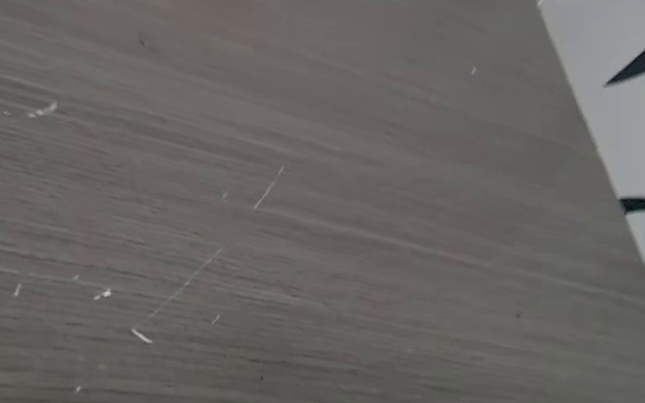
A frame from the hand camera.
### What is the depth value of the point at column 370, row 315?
about 21.5 cm

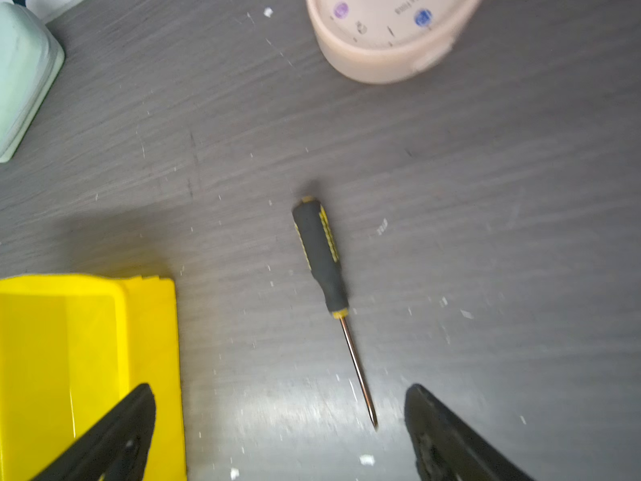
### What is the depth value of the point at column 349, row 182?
about 23.9 cm

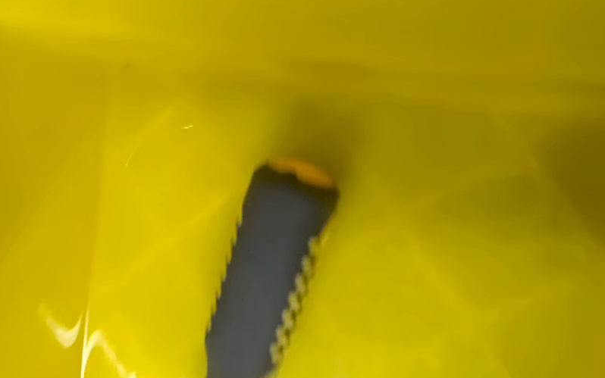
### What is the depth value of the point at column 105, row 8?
about 10.1 cm

